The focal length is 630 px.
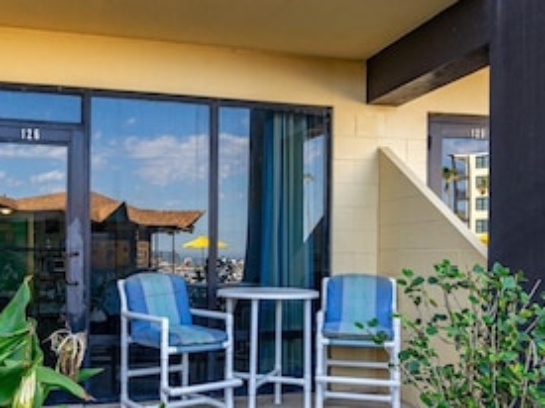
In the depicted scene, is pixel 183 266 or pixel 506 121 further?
pixel 183 266

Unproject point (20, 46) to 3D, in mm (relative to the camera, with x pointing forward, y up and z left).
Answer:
(3976, 1004, 1623)

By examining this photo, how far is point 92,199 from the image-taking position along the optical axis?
4076mm

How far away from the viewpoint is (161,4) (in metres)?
3.73

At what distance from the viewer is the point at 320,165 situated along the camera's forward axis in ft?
15.8

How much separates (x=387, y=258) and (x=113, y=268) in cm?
202

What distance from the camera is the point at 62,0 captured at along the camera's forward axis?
3584 millimetres

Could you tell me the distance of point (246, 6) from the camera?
3831mm

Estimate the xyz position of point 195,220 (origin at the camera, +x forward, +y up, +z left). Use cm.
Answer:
(441, -13, 56)

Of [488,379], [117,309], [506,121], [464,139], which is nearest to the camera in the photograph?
[488,379]

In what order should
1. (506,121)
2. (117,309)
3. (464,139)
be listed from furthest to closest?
(464,139) > (117,309) > (506,121)

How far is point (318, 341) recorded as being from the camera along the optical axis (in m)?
3.99

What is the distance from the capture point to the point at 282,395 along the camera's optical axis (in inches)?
174

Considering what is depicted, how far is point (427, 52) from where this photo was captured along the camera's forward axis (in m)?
4.20

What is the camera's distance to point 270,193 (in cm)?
470

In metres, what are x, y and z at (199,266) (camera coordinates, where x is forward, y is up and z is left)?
(4.40, -0.45, 0.53)

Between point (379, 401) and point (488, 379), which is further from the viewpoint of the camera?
point (379, 401)

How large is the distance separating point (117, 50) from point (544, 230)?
2798 mm

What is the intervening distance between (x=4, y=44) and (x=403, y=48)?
2.60 m

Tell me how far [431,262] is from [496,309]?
6.63 feet

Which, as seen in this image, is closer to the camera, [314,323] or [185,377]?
[185,377]

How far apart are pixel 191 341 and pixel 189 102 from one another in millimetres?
1740

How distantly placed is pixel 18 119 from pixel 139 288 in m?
1.34
